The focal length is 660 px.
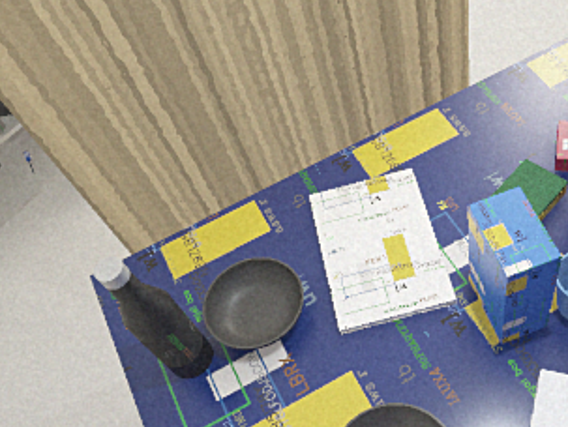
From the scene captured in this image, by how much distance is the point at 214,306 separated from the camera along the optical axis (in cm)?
89.8

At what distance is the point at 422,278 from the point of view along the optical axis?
0.85 m

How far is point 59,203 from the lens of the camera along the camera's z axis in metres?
2.43

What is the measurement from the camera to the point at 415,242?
88.8 cm

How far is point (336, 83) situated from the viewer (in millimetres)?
1385

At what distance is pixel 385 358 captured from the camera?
32.01 inches

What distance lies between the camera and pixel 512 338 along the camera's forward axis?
77.9 cm

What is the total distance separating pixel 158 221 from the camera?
1460 mm

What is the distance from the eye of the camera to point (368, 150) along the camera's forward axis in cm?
101.9
